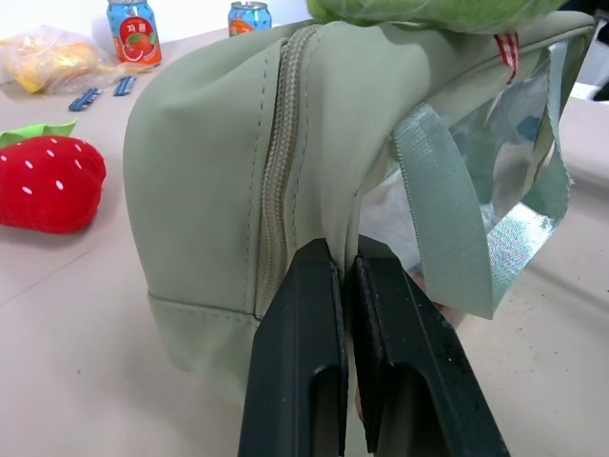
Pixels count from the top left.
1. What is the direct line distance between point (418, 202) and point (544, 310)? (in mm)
192 mm or so.
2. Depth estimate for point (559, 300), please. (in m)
Point (559, 300) sits about 0.243 m away.
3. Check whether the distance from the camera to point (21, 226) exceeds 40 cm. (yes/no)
No.
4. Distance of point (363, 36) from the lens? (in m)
That's 0.098 m.
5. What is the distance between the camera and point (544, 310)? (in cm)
23.6 cm or so.
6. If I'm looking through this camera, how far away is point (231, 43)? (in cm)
Depth: 11.8 cm.
